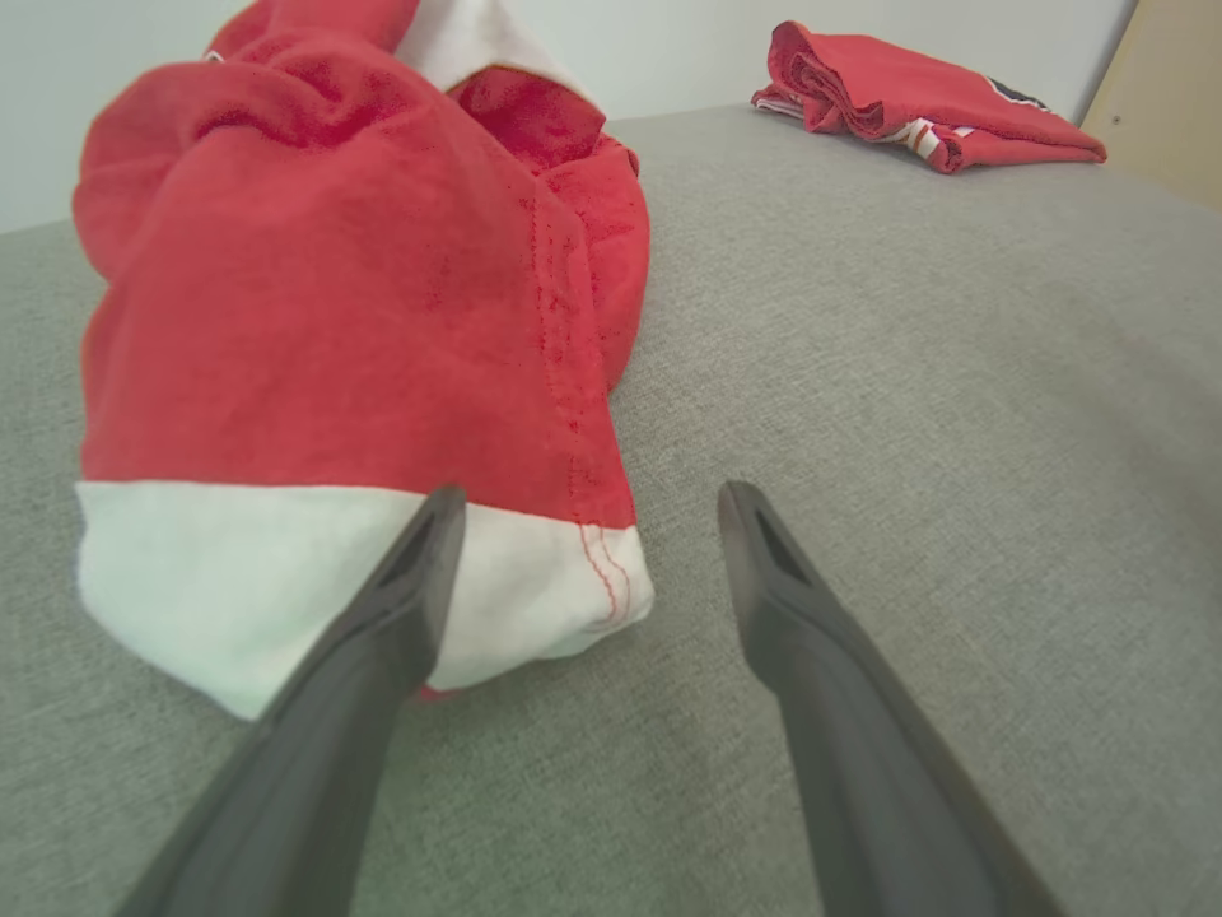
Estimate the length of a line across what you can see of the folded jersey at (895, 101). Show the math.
True span ≈ 23.6 cm
Endpoints: (767, 61), (1090, 162)
Apparent span = sqrt((1090 - 767)^2 + (162 - 61)^2) = 338 px
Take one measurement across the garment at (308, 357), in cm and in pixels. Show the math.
True span ≈ 13.7 cm
Endpoints: (81, 361), (631, 353)
Apparent span = sqrt((631 - 81)^2 + (361 - 353)^2) = 550 px
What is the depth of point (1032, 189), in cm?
35.2
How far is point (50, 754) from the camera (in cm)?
11.3
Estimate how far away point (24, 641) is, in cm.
12.6
